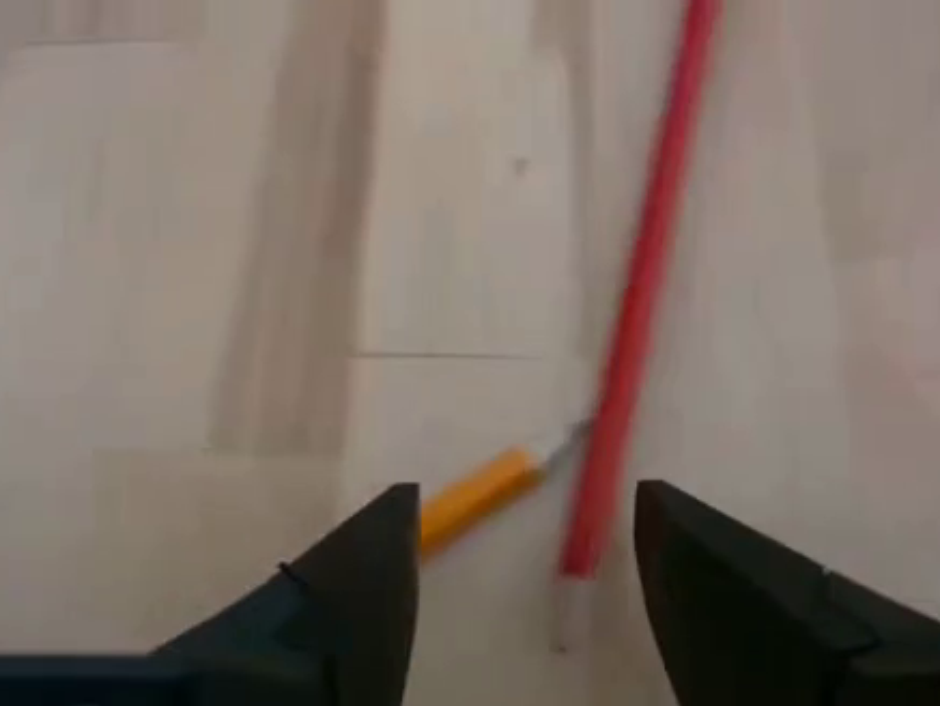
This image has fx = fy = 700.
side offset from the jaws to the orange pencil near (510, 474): Left by 0.1 cm.
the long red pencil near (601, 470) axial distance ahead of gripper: 2.0 cm.
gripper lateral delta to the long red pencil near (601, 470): Right by 1.6 cm.
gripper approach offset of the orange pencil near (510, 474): 2.0 cm.
